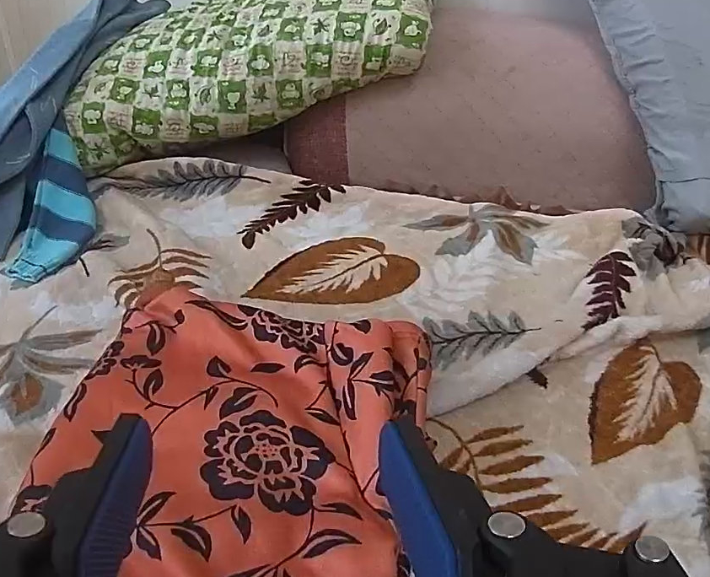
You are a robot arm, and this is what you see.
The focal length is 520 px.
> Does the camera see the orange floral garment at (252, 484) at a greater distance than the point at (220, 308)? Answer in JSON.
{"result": false}
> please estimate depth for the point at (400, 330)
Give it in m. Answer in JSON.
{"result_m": 0.375}
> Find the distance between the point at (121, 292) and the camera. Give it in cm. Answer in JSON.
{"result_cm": 46.6}
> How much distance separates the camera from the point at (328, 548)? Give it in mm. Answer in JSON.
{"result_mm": 235}
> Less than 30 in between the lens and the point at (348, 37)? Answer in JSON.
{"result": true}
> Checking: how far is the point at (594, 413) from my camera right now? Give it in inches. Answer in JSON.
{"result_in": 15.4}
